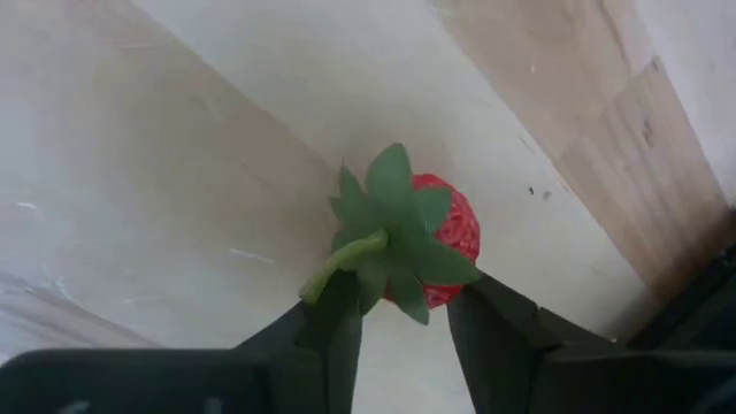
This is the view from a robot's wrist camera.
As pictured, is the green stem at <369, 245> to the right or the left of the gripper fingers?
1. left
2. right
1
In this gripper-camera shot, is the small strawberry at <407, 239> positioned more than 1 centimetre from the fingertips, measured point to point?
1. No
2. Yes
2
Is the red strawberry at <458, 234> situated within 2 centimetres of the tips of the gripper's fingers, straight-line?
1. No
2. Yes
1
